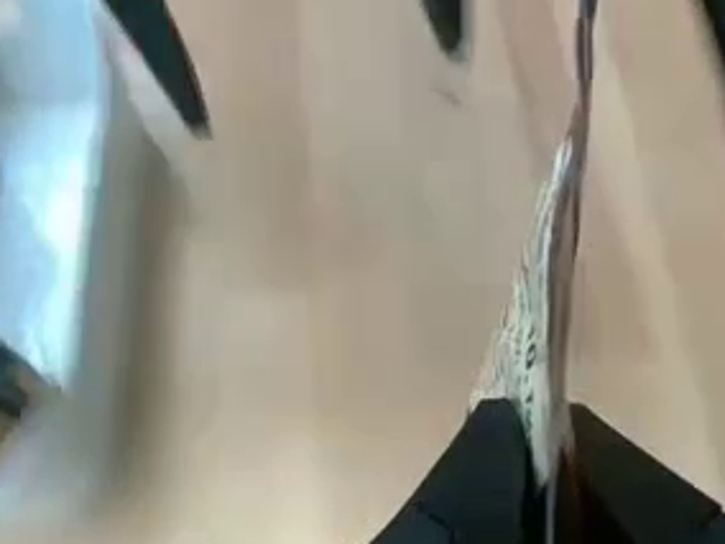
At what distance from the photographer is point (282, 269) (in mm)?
337

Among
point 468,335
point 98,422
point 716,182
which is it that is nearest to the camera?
point 98,422

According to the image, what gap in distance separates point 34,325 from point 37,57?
0.355 ft

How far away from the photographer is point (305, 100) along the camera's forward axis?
37.2 cm

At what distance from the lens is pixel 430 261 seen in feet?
1.096

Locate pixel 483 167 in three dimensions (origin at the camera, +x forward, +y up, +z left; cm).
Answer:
(35.2, 4.4, -5.2)

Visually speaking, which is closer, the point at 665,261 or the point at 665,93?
the point at 665,261

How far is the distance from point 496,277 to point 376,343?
0.055m

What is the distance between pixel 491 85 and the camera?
370 mm

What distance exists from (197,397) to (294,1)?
7.66 inches

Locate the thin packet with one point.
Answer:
(547, 272)

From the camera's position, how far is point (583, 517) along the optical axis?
0.078 meters

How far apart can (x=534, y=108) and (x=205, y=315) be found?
0.167m

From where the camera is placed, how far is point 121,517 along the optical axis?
0.982 feet

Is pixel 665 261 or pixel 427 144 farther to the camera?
pixel 427 144

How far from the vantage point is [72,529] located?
0.298 m

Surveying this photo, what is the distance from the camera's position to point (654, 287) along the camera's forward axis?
0.323 meters

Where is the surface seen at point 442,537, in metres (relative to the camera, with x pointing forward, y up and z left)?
(0.067, -0.022, -0.007)
